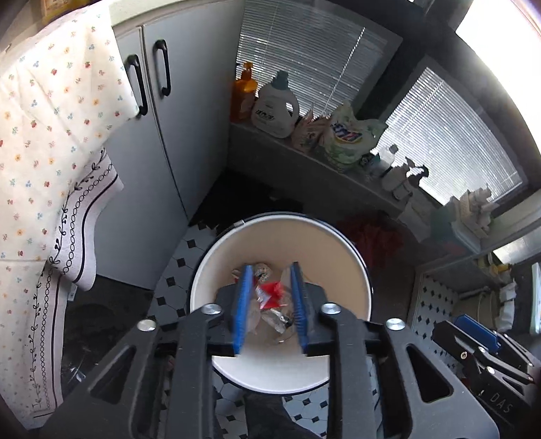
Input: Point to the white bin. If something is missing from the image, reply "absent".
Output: <339, 250>
